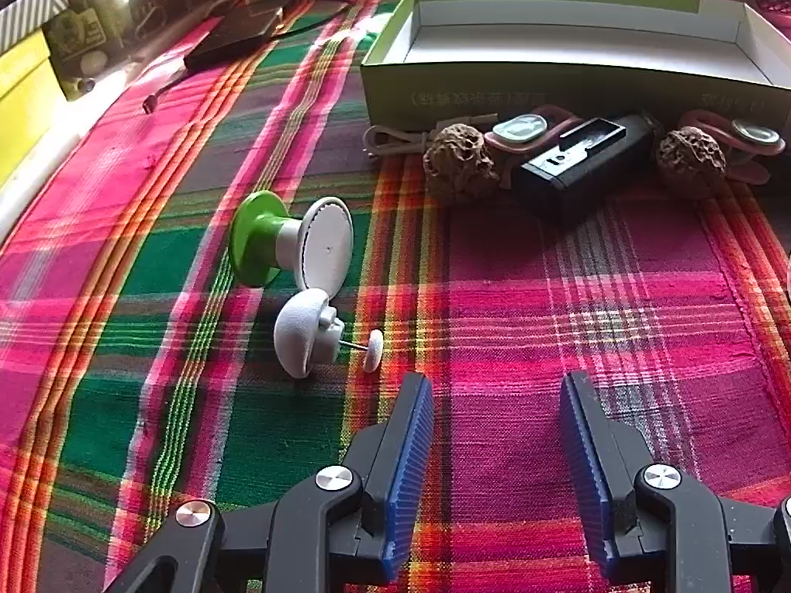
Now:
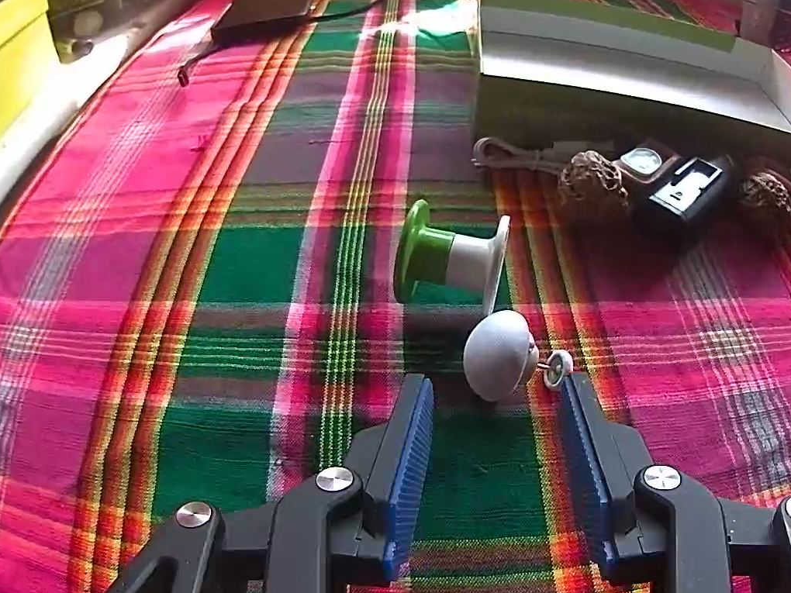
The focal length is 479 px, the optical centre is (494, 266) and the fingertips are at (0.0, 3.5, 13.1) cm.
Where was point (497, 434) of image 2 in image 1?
[310, 412]
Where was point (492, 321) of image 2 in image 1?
[291, 303]
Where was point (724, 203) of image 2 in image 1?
[636, 165]
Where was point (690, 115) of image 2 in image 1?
[611, 74]
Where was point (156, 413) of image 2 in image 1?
[74, 383]
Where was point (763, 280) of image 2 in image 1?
[682, 252]
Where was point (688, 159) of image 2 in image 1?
[585, 120]
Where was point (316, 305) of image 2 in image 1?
[198, 294]
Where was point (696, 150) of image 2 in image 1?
[605, 111]
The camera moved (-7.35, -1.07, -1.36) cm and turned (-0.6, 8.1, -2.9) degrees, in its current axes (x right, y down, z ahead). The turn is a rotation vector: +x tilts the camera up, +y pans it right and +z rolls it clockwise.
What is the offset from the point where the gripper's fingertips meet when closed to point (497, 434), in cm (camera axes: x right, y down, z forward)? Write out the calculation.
Same point in image 1: (310, 412)
Lens distortion: large, but it mostly cancels out here
Corrected for the turn = (310, 412) rotated by (0.6, -8.1, 2.9) degrees = (220, 405)
Disparity in x = 220 - 497 = -277 px
Pixels from centre = 220 - 494 = -274 px
Depth = (focal length * move right - pixels from centre * move ahead) / disparity = (479 * (-7.35) - (-274) * (-1.36)) / (-277) = (-3520.65 - 372.64) / (-277) = -3893.29 / (-277) = 14.1 cm
Right of the camera ~ 0.1 cm
Down from the camera ~ 5.1 cm
From the fingertips = (right, down, depth) - fingertips = (0.1, 5.1, 14.1) - (0.0, 3.5, 13.1) = (0.1, 1.6, 1.0) cm
Between the fingers? no
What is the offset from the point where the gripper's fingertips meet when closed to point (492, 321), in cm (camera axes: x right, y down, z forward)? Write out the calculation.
Same point in image 1: (291, 303)
Lens distortion: small
Corrected for the turn = (291, 303) rotated by (0.6, -8.1, 2.9) degrees = (204, 288)
Disparity in x = 204 - 492 = -288 px
Pixels from centre = 204 - 494 = -290 px
Depth = (focal length * move right - pixels from centre * move ahead) / disparity = (479 * (-7.35) - (-290) * (-1.36)) / (-288) = (-3520.65 - 394.4) / (-288) = -3915.05 / (-288) = 13.6 cm
Right of the camera = (x - centre x) * depth / focal length = (492 - 494) * 13.6 / 479 = -0.1 cm
Down from the camera = (y - centre y) * depth / focal length = (321 - 266) * 13.6 / 479 = 1.6 cm
From the fingertips = (right, down, depth) - fingertips = (-0.1, 1.6, 13.6) - (0.0, 3.5, 13.1) = (-0.1, -1.9, 0.5) cm
Between the fingers? maybe
